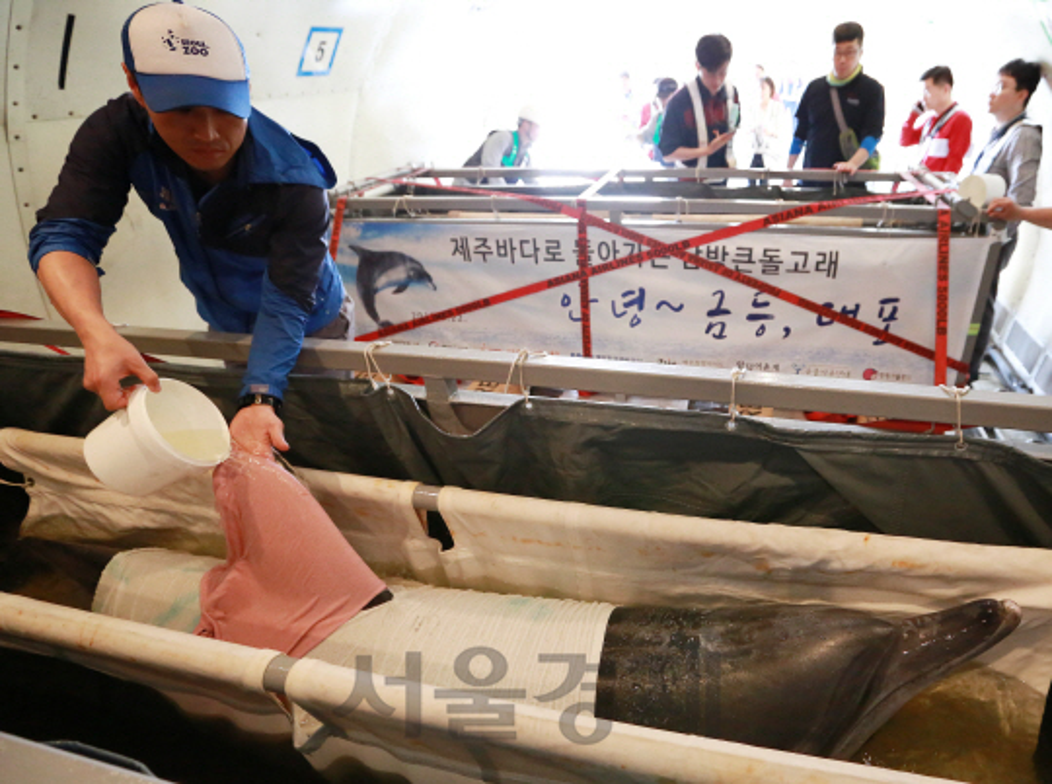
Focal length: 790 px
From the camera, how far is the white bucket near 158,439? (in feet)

4.3

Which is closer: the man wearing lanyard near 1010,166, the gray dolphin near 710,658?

gray dolphin

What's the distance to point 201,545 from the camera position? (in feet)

6.6

